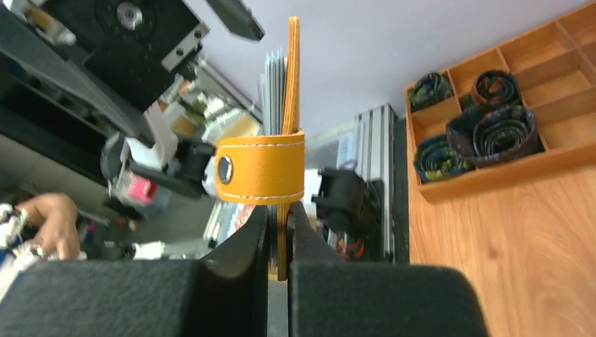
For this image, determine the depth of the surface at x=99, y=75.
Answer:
Maybe 20.9 cm.
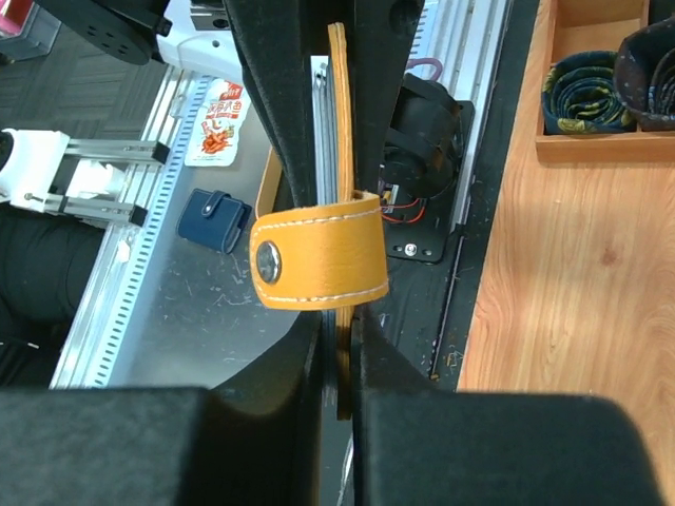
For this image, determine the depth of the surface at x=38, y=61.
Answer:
Maybe 294.0 cm.
